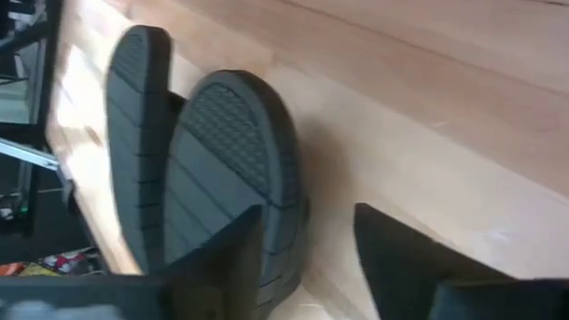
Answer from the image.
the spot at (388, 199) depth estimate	0.176 m
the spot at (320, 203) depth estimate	0.200 m
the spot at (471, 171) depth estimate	0.149 m
